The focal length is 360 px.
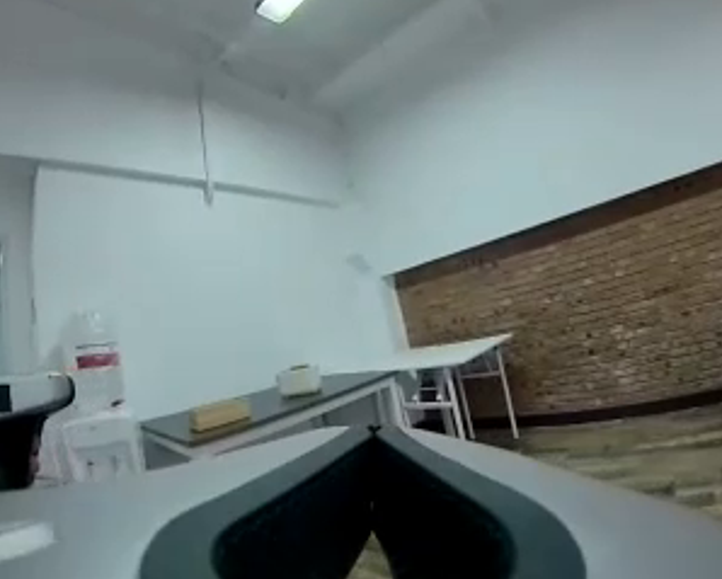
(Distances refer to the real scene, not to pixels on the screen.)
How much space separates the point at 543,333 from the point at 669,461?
1086 millimetres

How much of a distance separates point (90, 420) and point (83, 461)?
16.5 cm

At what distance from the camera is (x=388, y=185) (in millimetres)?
2795

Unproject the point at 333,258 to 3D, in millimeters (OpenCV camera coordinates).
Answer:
(-213, -238, 2786)

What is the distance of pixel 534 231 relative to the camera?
2200 mm

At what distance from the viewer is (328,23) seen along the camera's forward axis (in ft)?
7.227

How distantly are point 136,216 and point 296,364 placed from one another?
1.293 m

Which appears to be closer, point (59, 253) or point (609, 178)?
point (59, 253)

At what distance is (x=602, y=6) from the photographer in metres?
1.601

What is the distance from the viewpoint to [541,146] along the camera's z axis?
2.007 m

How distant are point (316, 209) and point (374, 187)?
51.0 cm

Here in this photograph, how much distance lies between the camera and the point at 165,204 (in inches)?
76.18

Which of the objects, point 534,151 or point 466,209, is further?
point 466,209

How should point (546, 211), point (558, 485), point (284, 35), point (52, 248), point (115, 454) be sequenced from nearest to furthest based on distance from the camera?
point (558, 485), point (115, 454), point (52, 248), point (546, 211), point (284, 35)

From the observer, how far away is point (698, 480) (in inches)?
42.06

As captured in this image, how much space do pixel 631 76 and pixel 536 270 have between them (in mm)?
1320

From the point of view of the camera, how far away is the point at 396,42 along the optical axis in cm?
229.9

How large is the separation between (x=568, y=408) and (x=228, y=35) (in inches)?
128.57

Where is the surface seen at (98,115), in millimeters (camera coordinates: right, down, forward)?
(-1452, -918, 1659)

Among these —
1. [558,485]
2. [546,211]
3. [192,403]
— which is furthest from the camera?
[546,211]

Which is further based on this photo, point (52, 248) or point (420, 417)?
point (420, 417)

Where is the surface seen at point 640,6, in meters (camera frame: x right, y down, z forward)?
(1.637, -1.648, 1.453)

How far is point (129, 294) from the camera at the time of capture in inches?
67.74
